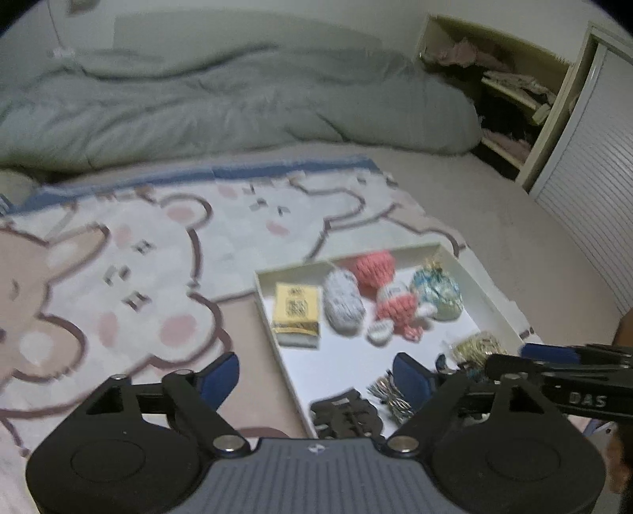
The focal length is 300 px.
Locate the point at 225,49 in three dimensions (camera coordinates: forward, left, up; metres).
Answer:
(0.745, 0.319, 0.841)

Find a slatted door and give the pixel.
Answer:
[594,198]

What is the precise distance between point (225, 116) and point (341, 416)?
2.369 ft

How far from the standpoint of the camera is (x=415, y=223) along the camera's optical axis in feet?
1.838

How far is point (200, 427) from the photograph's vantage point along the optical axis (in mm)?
66

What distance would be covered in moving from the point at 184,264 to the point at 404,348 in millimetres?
323

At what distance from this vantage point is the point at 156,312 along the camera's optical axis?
33.0 centimetres

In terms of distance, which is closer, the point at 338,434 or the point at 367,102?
the point at 338,434

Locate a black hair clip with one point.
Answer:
[346,413]

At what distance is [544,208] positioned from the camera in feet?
2.913

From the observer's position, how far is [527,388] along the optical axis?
0.249ft

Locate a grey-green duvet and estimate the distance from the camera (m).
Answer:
[218, 99], 0.661 m

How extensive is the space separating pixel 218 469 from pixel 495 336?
45.0 centimetres

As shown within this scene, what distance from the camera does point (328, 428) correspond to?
252 millimetres

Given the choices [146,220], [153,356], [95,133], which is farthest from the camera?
[95,133]

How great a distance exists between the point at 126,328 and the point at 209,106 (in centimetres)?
61.2

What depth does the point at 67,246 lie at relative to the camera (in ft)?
1.167

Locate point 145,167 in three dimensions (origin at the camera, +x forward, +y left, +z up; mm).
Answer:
(569, 404, 287)

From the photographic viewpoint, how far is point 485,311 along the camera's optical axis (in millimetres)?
404

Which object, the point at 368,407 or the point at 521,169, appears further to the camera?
the point at 521,169
